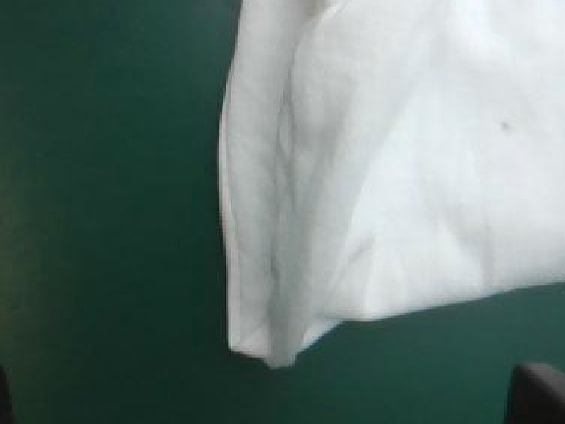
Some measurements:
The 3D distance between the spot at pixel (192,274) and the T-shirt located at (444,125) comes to 8.0 cm.
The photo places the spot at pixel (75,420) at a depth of 21.1 cm.
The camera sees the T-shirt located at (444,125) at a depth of 19.9 cm.
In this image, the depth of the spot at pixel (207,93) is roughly 20.1 cm.
